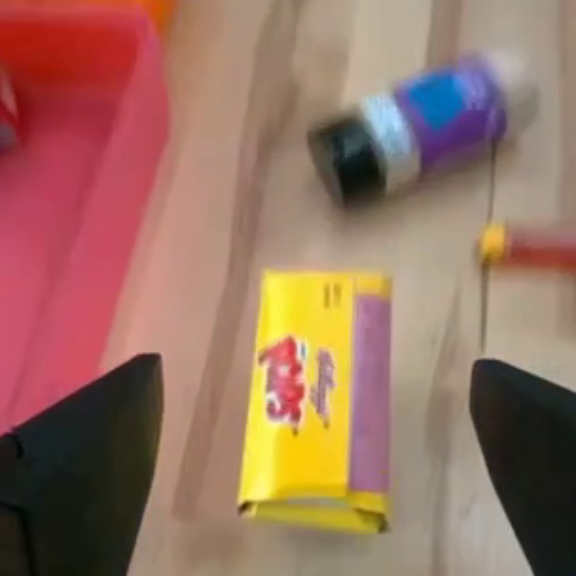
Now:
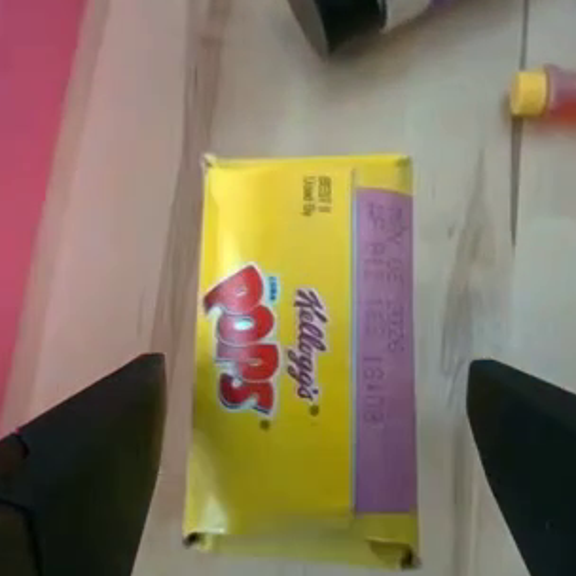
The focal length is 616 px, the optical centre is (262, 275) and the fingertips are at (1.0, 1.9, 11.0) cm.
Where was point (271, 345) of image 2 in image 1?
[301, 383]
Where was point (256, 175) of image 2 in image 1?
[295, 280]
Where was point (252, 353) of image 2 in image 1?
[289, 388]
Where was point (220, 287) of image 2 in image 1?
[271, 347]
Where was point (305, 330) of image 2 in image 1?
[322, 374]
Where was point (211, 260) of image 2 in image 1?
[265, 331]
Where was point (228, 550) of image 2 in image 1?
[265, 517]
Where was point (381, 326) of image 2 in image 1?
[370, 376]
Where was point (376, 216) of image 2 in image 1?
[368, 311]
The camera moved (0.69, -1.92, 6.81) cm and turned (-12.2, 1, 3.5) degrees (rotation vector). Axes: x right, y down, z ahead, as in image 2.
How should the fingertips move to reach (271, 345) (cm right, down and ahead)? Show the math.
Same point in image 1: (301, 383)
Lens distortion: small
With the camera's turn undone = (301, 383) rotated by (12.2, -1, -3.5) degrees = (292, 249)
Shift in y = 249 − 345 = -96 px
Pixels from centre = 249 − 275 = -26 px
Depth = (focal length × move down − pixels from centre × move ahead) ÷ shift = (616 × (-1.92) − (-26) × 6.81) ÷ (-96) = (-1182.72 − (-177.06)) ÷ (-96) = -1005.66 ÷ (-96) = 10.5 cm
Right of the camera = (x − centre x) × depth ÷ focal length = (271 − 262) × 10.5 ÷ 616 = 0.2 cm
Down from the camera = (y − centre y) × depth ÷ focal length = (345 − 275) × 10.5 ÷ 616 = 1.2 cm
Offset = (right, down, depth) − fingertips = (0.2, 1.2, 10.5) − (1.0, 1.9, 11.0) = (-0.8, -0.7, -0.5) cm
Between the fingers? yes
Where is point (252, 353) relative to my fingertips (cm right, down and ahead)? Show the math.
Same point in image 1: (289, 388)
Lens distortion: small
With the camera's turn undone = (289, 388) rotated by (12.2, -1, -3.5) degrees = (281, 254)
Shift in y = 254 − 353 = -99 px
Pixels from centre = 254 − 275 = -21 px
Depth = (focal length × move down − pixels from centre × move ahead) ÷ shift = (616 × (-1.92) − (-21) × 6.81) ÷ (-99) = (-1182.72 − (-143.01)) ÷ (-99) = -1039.71 ÷ (-99) = 10.5 cm
Right of the camera = (x − centre x) × depth ÷ focal length = (252 − 262) × 10.5 ÷ 616 = -0.2 cm
Down from the camera = (y − centre y) × depth ÷ focal length = (353 − 275) × 10.5 ÷ 616 = 1.3 cm
Offset = (right, down, depth) − fingertips = (-0.2, 1.3, 10.5) − (1.0, 1.9, 11.0) = (-1.2, -0.6, -0.5) cm
Between the fingers? yes
